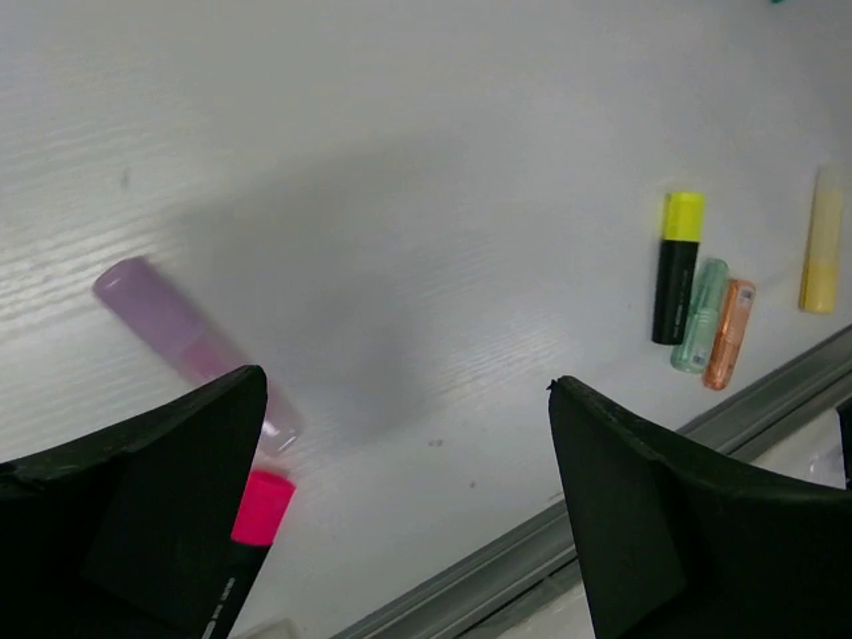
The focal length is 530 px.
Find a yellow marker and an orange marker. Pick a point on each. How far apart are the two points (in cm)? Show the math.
Yellow marker: at (818, 298), depth ≈ 42.0 cm
Orange marker: at (740, 292), depth ≈ 38.5 cm
Gap across the image ≈ 8.5 cm
Depth gap = 42.0 − 38.5 = 3.5 cm
Distance = √(gap across the image² + depth gap²) = √(8.5² + 3.5²) = 9.2 cm
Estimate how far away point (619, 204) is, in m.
0.343
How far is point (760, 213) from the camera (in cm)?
40.0
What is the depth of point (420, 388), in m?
0.303
